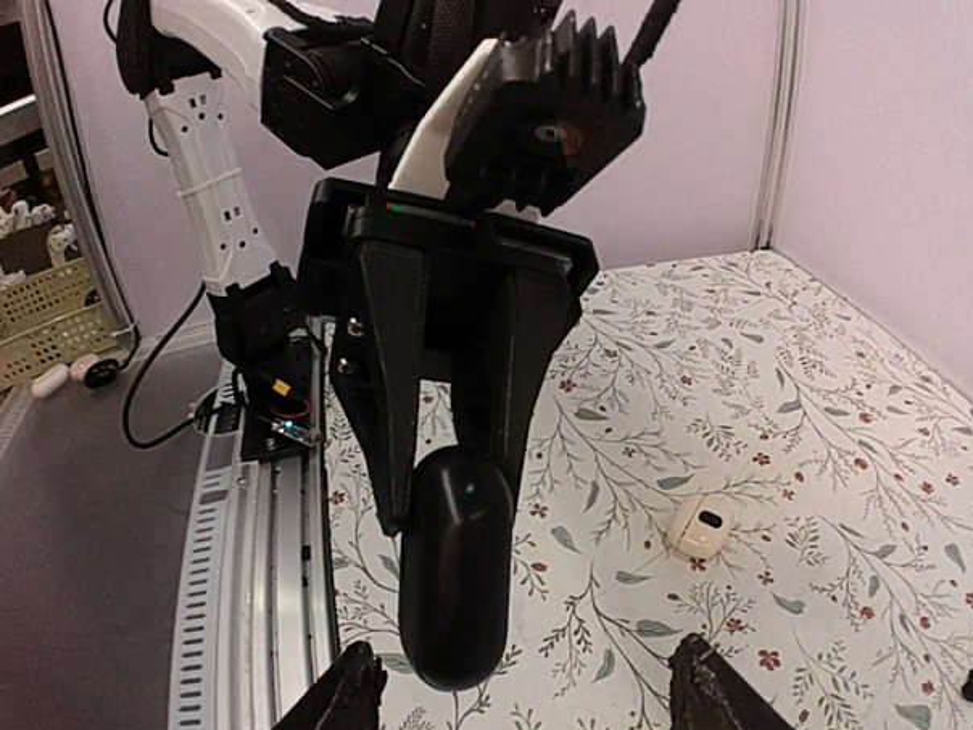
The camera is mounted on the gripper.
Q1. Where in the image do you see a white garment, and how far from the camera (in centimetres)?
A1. Not in the image.

